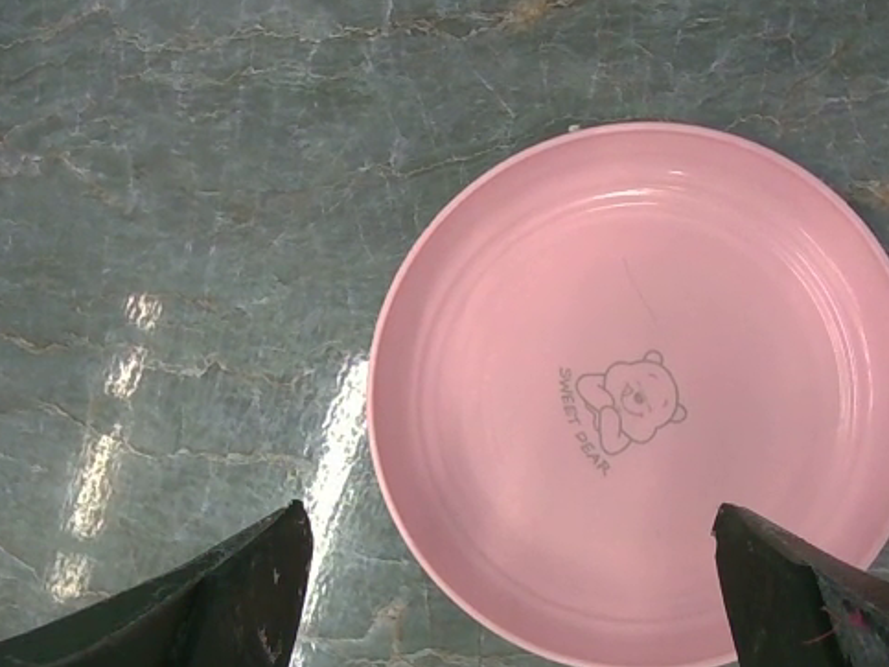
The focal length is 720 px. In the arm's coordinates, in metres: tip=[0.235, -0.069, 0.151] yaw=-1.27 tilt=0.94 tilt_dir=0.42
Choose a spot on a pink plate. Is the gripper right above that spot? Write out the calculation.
Pink plate: pixel (645, 330)
Spot straight below the gripper: (571, 503)
Error right in the picture ≈ 0.030 m
Error up in the picture ≈ 0.066 m
Picture right, in the arm's axes = (cos(yaw), sin(yaw)) = (cos(-1.27), sin(-1.27)) = (0.296, -0.955)
Picture up, in the arm's axes = (-sin(yaw), cos(yaw)) = (0.955, 0.296)
Move = error right · picture right + error up · picture up = 0.030 · (0.296, -0.955) + 0.066 · (0.955, 0.296) = (0.072, -0.009) m
Goal = tip + move = (0.235, -0.069) + (0.072, -0.009) = (0.307, -0.078) m
Length of the move = √(0.072² + (-0.009)²) = 0.073 m
Lined up (within 0.02 m)? 0.073 ≥ 0.02, so no
